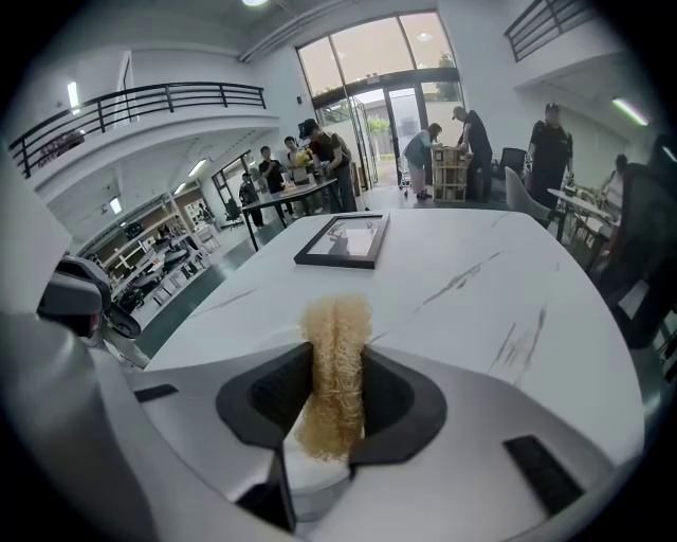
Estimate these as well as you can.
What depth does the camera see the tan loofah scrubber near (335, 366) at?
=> The distance between the lens and the tan loofah scrubber near (335, 366) is 0.081 m.
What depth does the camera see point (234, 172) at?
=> The distance between the lens and point (234, 172) is 4.307 m.
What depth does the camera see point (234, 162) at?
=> The distance between the lens and point (234, 162) is 4.149 m.
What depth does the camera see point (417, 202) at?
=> The distance between the lens and point (417, 202) is 2.580 m.
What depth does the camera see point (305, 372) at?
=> The distance between the lens and point (305, 372) is 0.083 m.
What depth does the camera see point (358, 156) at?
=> The distance between the lens and point (358, 156) is 3.563 m.
